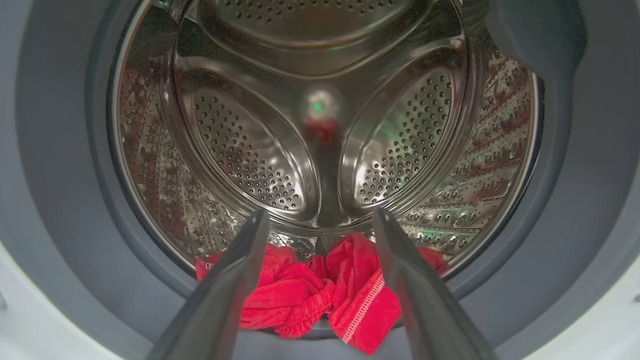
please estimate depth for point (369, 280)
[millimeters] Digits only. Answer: 216
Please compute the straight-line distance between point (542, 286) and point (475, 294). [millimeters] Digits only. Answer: 50
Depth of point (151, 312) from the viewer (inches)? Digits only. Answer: 7.2
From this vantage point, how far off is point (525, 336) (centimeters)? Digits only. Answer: 15.2
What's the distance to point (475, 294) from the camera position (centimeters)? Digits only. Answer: 19.0
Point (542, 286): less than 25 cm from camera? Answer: yep
